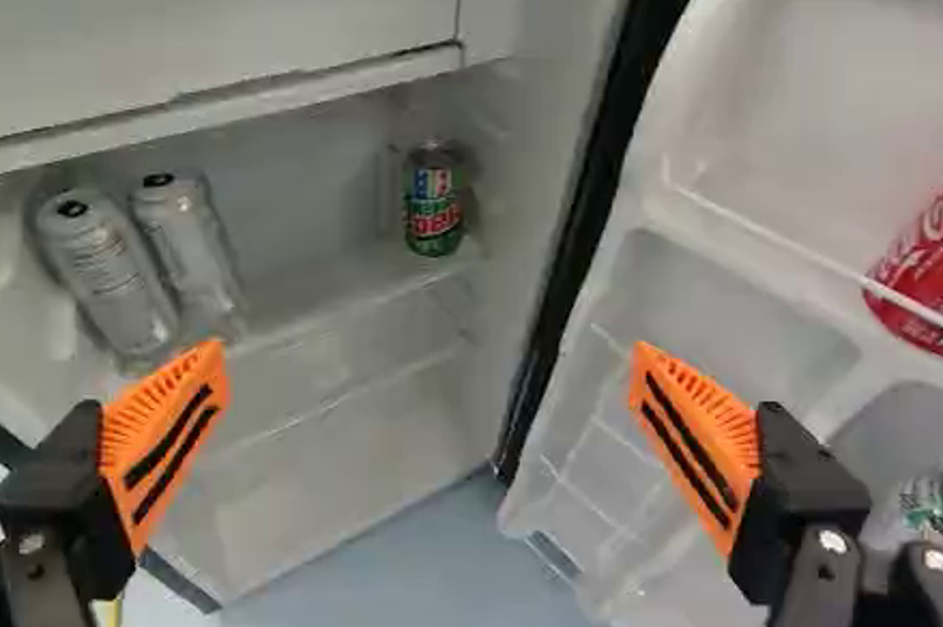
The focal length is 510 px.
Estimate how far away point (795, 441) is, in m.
0.124
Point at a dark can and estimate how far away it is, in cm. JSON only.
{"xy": [432, 177], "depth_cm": 49.7}
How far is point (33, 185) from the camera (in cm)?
39.2
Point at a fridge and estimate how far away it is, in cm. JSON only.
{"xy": [709, 39], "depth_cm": 24.0}
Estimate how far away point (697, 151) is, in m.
0.303
